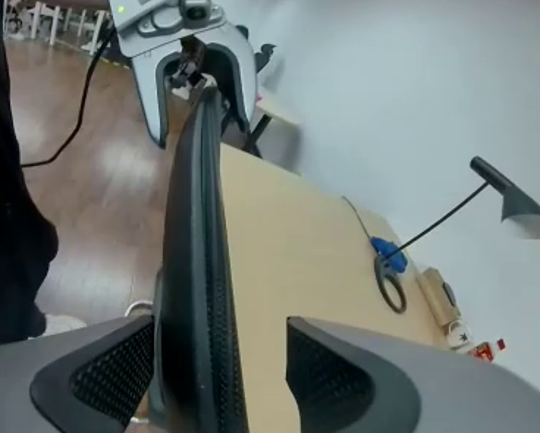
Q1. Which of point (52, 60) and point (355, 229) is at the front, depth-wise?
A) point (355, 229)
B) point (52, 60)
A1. A)

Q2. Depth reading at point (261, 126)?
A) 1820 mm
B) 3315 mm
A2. A)

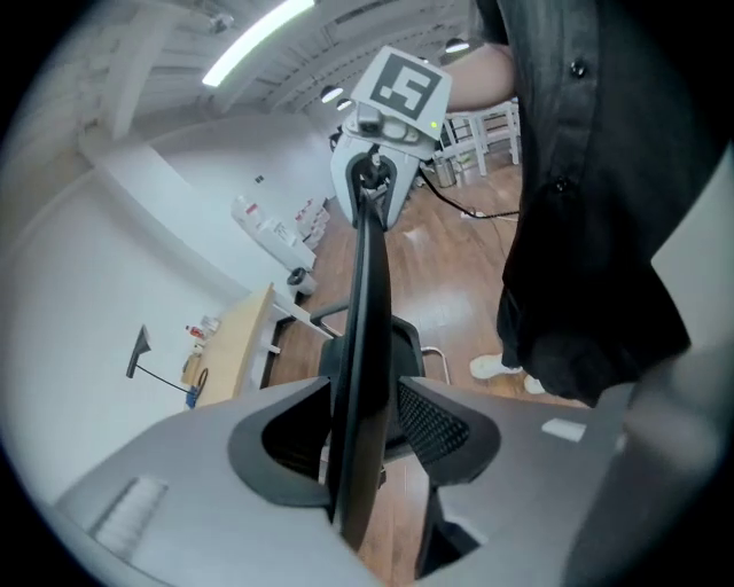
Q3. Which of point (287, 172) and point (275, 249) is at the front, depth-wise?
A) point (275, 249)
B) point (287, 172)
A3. A)

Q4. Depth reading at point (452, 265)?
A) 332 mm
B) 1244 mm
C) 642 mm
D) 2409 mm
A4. B)

